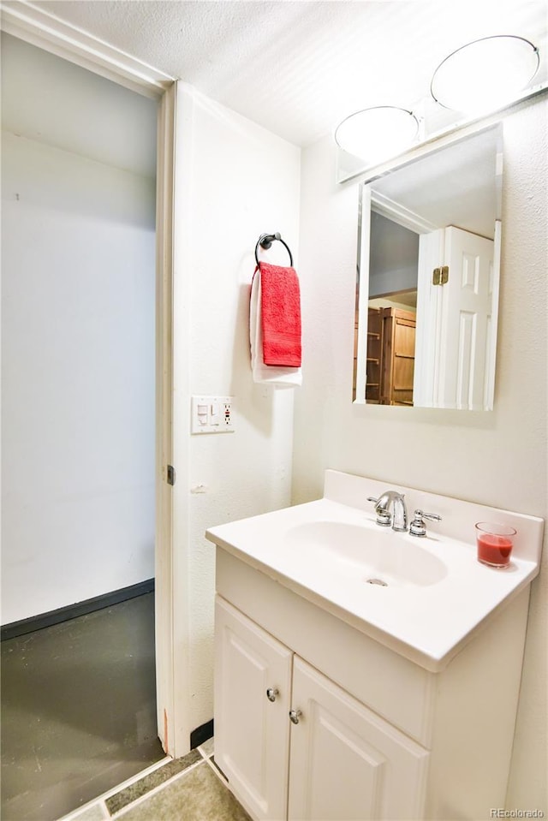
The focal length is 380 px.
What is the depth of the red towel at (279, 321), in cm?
132.4
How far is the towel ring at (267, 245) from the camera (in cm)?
135.4
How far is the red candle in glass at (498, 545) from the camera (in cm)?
88.5
